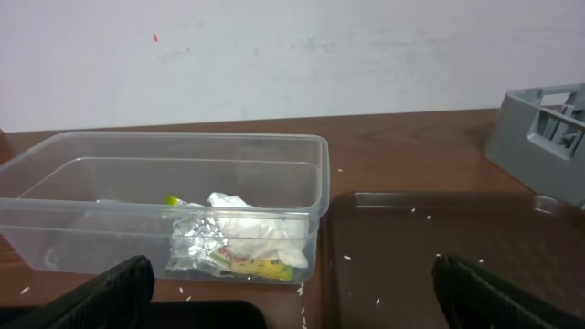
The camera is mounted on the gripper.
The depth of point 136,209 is 22.5 cm.
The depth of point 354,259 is 30.1 cm.
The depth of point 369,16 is 53.2 cm.
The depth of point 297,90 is 59.3 cm.
